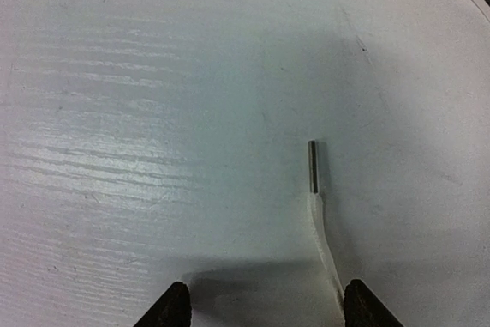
Q1. What left-right and up-down translation of the end effector aligns it with the aglet at pixel x=313, y=166, leaving depth alone, in cm? Digits only. Positive means right and up.
A1. (+1.3, +3.6)

Q2. Give the along-axis distance from the fingertip plane to the aglet at pixel x=313, y=166. In cm, please. Digits only.
A2. 2.5

